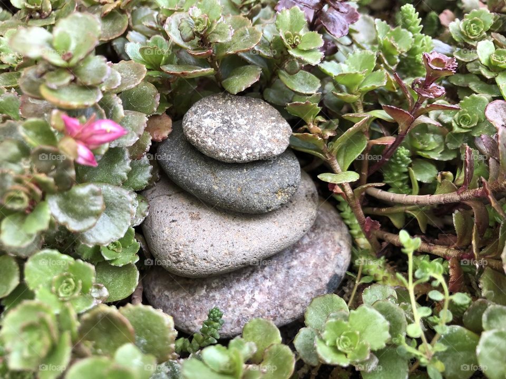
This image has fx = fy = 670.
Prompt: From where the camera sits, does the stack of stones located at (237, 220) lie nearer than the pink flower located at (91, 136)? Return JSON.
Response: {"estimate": false}

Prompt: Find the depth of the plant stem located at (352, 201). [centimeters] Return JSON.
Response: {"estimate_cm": 30.4}

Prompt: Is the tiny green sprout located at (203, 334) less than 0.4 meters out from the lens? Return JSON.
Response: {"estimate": true}

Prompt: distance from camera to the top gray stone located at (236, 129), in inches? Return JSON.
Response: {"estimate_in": 11.4}

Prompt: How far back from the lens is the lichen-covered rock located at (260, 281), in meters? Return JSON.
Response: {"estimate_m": 0.302}

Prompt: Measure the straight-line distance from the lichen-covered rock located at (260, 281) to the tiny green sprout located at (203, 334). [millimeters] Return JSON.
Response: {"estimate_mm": 39}

